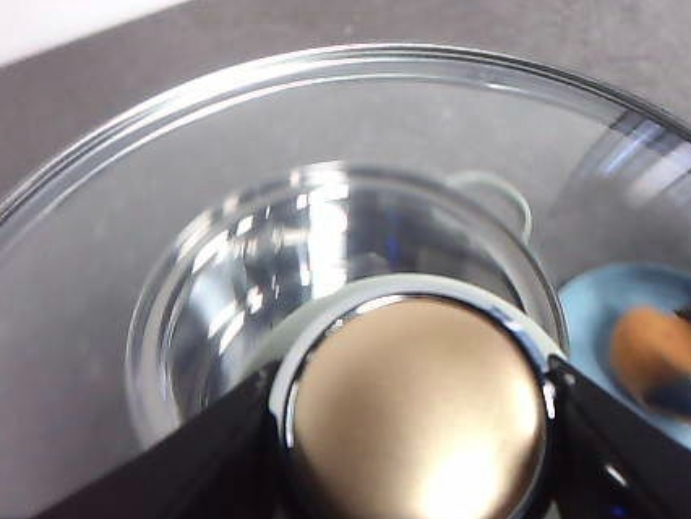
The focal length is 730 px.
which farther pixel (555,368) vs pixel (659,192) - Pixel (659,192)
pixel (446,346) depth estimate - 11.1 centimetres
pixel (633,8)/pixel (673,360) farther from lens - Pixel (633,8)
